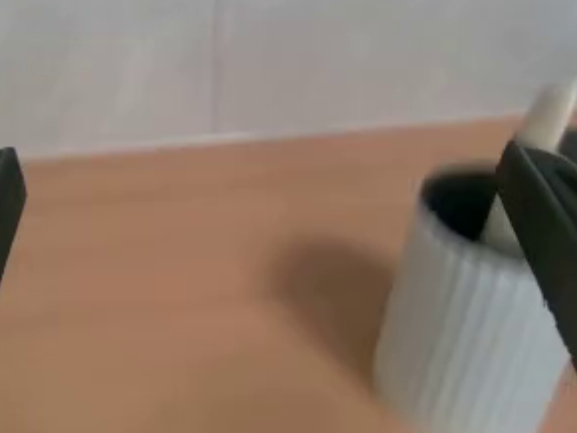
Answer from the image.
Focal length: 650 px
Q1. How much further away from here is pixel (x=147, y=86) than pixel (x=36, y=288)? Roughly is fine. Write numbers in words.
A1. Two hundred forty-three millimetres

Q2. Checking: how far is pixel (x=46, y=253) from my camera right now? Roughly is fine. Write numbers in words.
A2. Six hundred eighty-three millimetres

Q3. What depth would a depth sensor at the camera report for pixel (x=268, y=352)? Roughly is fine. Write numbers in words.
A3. Six hundred ten millimetres

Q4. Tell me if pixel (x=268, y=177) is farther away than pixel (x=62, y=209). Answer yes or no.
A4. Yes

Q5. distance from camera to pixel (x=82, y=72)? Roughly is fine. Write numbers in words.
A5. Eight hundred thirty-five millimetres

